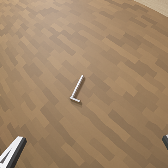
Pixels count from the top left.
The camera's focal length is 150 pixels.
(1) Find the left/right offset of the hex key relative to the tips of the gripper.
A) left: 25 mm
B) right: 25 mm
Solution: A) left: 25 mm
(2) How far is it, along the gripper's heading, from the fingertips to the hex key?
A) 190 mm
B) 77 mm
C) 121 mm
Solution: C) 121 mm
